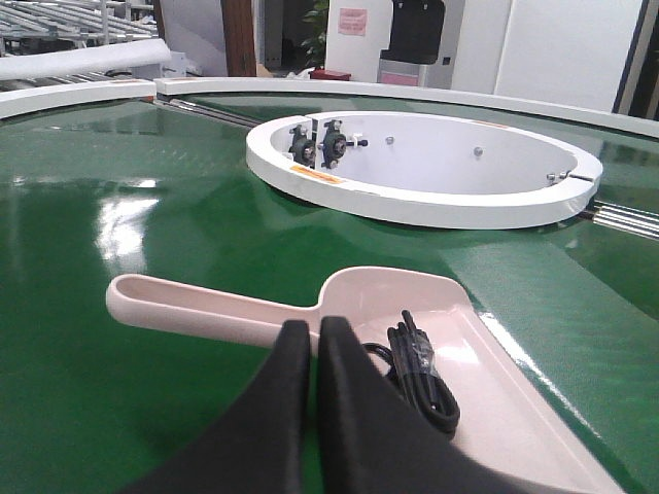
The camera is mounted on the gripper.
Input: Figure out whether point [216, 159] or point [361, 375] is nearer the camera.
Output: Point [361, 375].
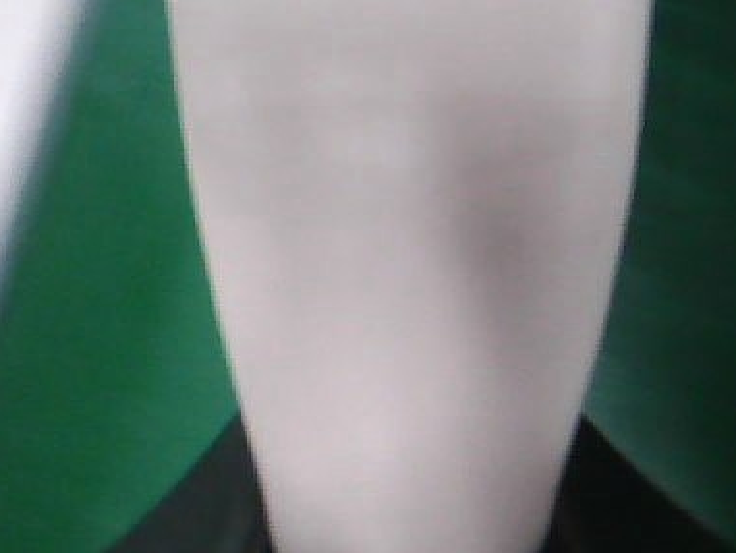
Input: Figure out whether point [141, 60] or point [466, 279] is nearer the camera.
Output: Point [466, 279].
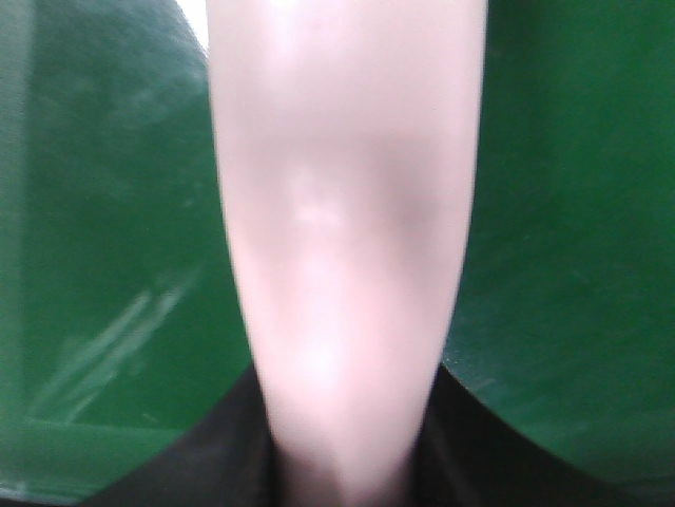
Input: Figure out whether point [368, 223] or point [606, 62] is nearer the camera.
Output: Point [368, 223].
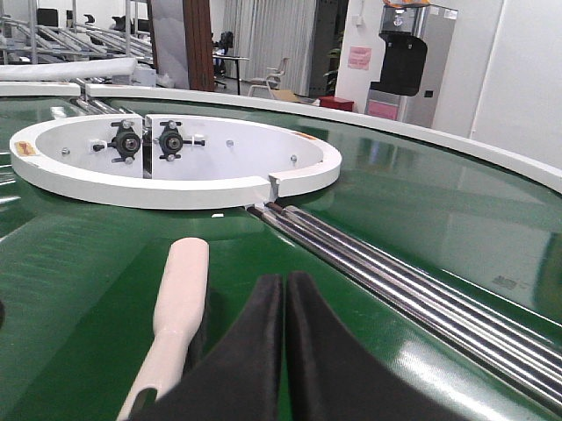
Input: Figure out whether point [522, 284] or point [143, 334] is nearer the camera.
Output: Point [143, 334].
